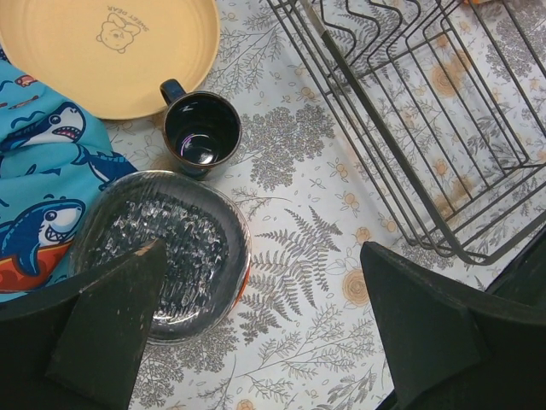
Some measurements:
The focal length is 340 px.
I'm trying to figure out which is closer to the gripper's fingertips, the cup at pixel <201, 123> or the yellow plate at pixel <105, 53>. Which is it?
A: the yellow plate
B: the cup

B

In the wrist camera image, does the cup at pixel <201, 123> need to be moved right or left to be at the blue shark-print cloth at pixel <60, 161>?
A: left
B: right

A

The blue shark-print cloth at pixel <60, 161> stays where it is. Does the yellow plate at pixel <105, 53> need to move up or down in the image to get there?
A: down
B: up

A

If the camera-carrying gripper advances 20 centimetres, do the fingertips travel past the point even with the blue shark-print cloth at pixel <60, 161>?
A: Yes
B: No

A

